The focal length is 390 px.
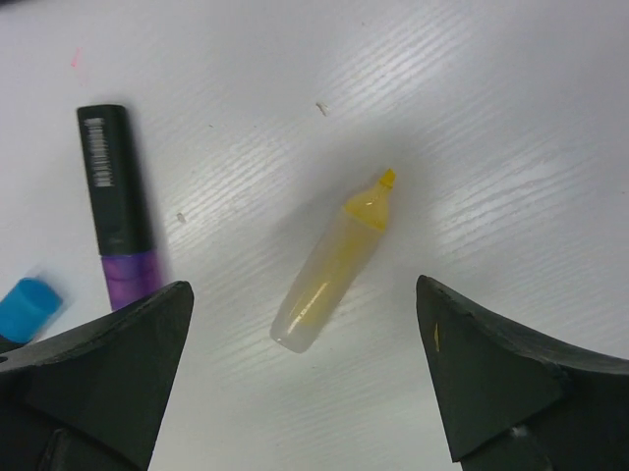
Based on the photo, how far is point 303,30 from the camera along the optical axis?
172 millimetres

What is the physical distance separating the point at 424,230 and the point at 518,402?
11.9cm

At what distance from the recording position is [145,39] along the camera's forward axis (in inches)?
7.13

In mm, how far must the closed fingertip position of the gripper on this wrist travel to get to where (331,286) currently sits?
41

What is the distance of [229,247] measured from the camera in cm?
20.3

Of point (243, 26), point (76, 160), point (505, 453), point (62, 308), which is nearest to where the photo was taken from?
point (505, 453)

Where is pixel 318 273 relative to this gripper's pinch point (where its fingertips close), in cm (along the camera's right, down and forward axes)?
(0.7, -0.2, 4.1)

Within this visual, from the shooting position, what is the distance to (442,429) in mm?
215

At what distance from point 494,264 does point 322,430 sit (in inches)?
5.30

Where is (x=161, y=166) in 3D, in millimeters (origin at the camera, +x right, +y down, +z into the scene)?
(-78, -36, 196)

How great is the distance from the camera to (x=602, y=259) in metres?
0.180

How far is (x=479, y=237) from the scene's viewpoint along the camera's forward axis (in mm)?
185

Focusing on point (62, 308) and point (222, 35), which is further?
point (62, 308)

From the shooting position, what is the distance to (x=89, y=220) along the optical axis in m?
0.209

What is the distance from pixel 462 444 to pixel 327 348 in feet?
0.368

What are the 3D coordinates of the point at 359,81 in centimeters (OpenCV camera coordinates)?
(1.9, -7.0, 17.4)

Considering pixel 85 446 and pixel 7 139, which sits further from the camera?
pixel 7 139

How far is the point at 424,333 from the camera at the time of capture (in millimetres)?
139

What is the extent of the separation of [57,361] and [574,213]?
0.201 m

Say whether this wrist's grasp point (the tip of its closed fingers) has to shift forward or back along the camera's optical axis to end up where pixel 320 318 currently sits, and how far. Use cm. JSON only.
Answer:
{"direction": "forward", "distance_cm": 4.7}

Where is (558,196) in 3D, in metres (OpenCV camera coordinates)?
(0.111, -0.019, 0.176)

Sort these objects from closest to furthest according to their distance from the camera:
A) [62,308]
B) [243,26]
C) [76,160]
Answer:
[243,26]
[76,160]
[62,308]

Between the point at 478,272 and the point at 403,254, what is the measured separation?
0.037 m

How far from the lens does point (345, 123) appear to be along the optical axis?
0.589 feet

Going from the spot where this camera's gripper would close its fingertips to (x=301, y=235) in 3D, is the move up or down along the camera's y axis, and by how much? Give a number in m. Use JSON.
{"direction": "up", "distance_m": 0.021}

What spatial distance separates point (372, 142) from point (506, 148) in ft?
0.196

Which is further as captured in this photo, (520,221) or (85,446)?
(520,221)
